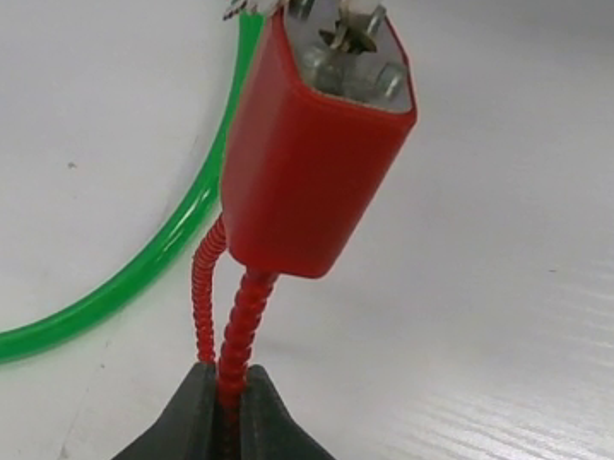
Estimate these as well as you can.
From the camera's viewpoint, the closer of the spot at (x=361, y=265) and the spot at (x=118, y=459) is the spot at (x=118, y=459).
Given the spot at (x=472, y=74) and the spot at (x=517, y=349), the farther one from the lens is the spot at (x=472, y=74).
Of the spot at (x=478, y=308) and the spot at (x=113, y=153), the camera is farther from the spot at (x=113, y=153).
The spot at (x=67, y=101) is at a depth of 0.310 m.
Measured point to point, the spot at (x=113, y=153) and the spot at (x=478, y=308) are 0.168 m apart.
